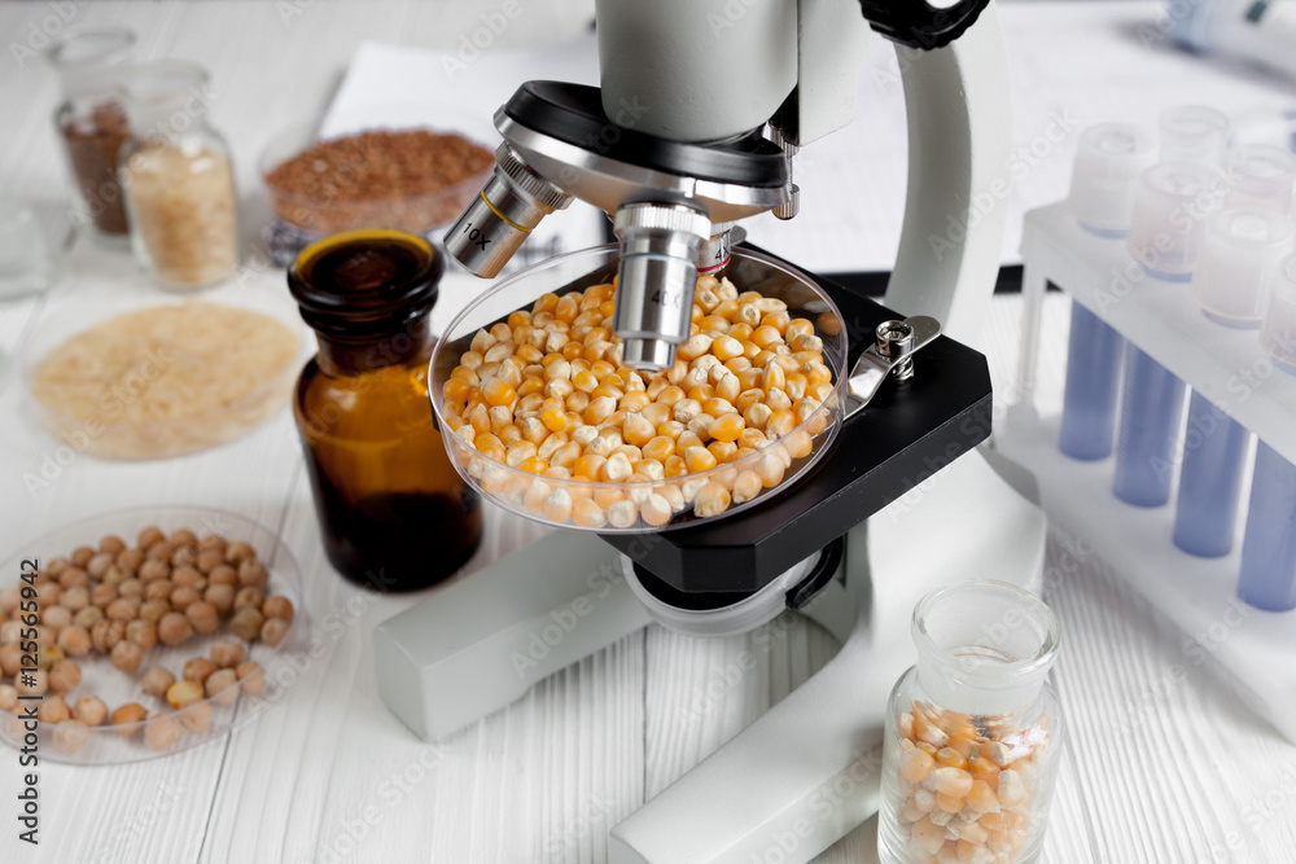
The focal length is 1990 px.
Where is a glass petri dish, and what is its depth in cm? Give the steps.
Position in the image: (666, 488)
Opposite edges: (441, 426), (841, 391)
Apparent size = √((841 − 441)² + (426 − 391)²) = 402 px
True size ≈ 8.8 cm
Depth = focal length × true size ÷ apparent size = 1990 × 8.8 ÷ 402 = 43.6 cm
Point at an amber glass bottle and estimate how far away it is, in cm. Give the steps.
Position in the image: (379, 412)
Opposite edges: (353, 231), (402, 588)
Apparent size = √((402 − 353)² + (588 − 231)²) = 360 px
True size ≈ 9.6 cm
Depth = focal length × true size ÷ apparent size = 1990 × 9.6 ÷ 360 = 53.1 cm
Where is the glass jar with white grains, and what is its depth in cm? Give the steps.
Position in the image: (178, 178)
Opposite edges: (160, 61), (196, 286)
Apparent size = √((196 − 160)² + (286 − 61)²) = 228 px
True size ≈ 7.7 cm
Depth = focal length × true size ÷ apparent size = 1990 × 7.7 ÷ 228 = 67.2 cm
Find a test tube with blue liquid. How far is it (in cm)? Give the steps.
Position in the image: (1089, 330)
Opposite edges: (1084, 457), (1112, 123)
Apparent size = √((1112 − 1084)² + (457 − 123)²) = 335 px
True size ≈ 9.1 cm
Depth = focal length × true size ÷ apparent size = 1990 × 9.1 ÷ 335 = 54.1 cm
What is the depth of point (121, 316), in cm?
65.2
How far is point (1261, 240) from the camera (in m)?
0.489
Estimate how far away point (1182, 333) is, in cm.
50.1
